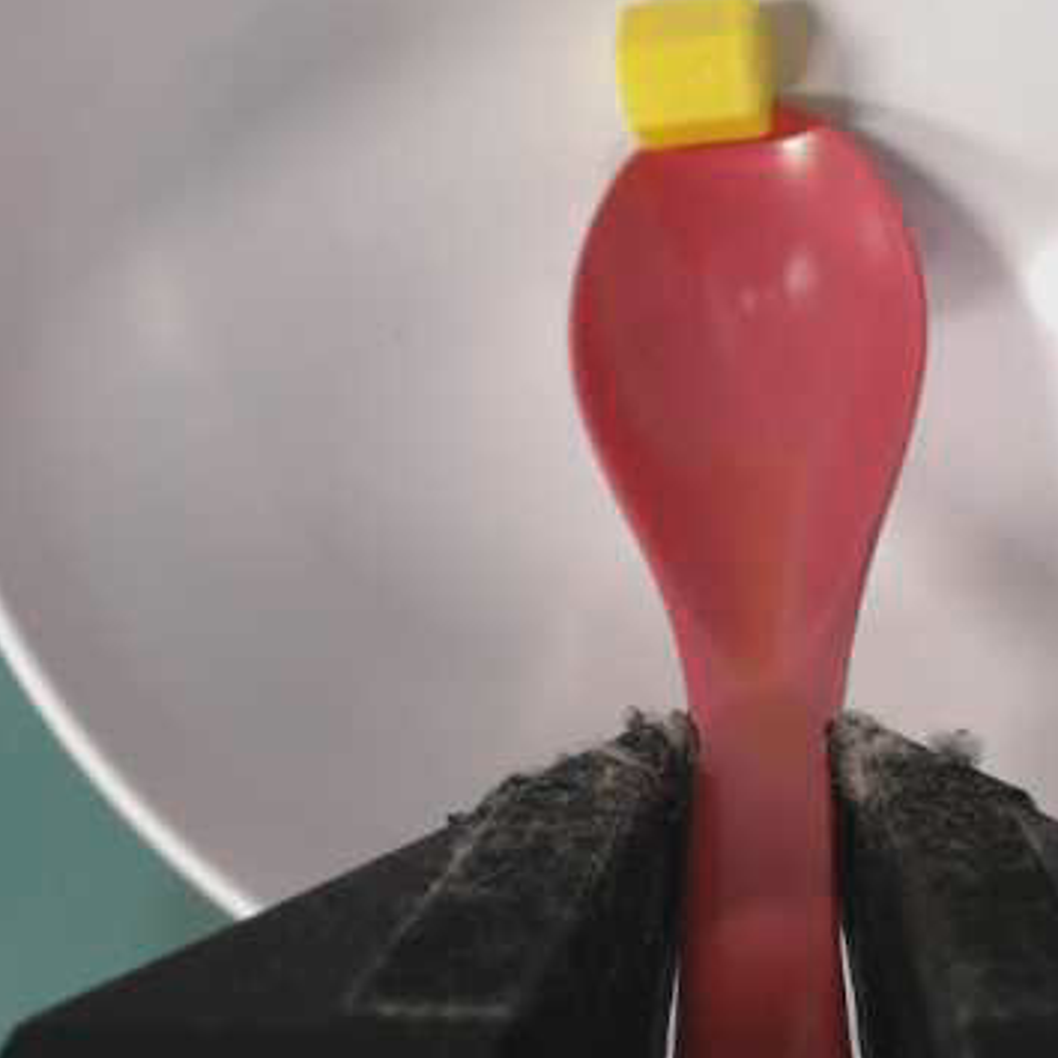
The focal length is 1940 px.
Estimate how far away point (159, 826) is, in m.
0.190
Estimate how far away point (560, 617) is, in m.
0.225
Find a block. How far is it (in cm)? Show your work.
Pixel: (691, 52)
Edge pixels: (619, 77), (770, 60)
Span in the image = sqrt((770 - 619)**2 + (77 - 60)**2) = 152 px
True span ~ 1.5 cm
Distance = focal length * true span / span in the image = 1940 * 1.5 / 152 = 19.1 cm
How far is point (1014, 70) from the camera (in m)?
0.211
